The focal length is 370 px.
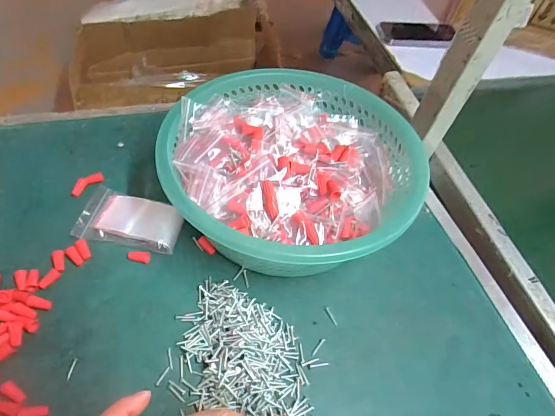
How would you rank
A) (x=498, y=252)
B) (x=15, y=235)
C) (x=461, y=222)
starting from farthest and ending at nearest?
1. (x=461, y=222)
2. (x=498, y=252)
3. (x=15, y=235)

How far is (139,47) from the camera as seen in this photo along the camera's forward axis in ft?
4.395

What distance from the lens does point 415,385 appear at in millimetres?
351

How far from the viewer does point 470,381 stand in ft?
1.198

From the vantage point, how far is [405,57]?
2.642 ft

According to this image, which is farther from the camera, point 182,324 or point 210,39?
point 210,39

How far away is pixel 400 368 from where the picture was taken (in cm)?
35.7

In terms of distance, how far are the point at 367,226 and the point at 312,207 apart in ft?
0.196

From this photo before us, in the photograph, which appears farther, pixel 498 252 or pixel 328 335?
pixel 498 252

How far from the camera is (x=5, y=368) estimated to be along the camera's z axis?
314 millimetres

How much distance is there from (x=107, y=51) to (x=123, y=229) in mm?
1128

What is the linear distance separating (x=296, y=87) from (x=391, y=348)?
0.328 m

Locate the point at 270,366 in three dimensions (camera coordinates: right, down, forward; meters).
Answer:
(-0.006, 0.148, 0.339)

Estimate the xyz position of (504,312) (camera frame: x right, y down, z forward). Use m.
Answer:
(0.245, 0.114, 0.422)

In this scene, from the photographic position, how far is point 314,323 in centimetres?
38.1

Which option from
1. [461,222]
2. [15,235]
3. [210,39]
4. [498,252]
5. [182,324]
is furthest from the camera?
[210,39]

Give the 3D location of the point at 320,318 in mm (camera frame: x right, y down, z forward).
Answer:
(44, 114, 385)

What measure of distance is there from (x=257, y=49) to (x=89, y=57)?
623 millimetres

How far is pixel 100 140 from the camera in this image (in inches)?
20.30

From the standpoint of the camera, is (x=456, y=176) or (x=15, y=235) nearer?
(x=15, y=235)

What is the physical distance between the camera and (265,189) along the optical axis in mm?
358

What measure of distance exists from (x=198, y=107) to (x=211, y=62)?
116.9cm

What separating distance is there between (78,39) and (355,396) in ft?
4.416
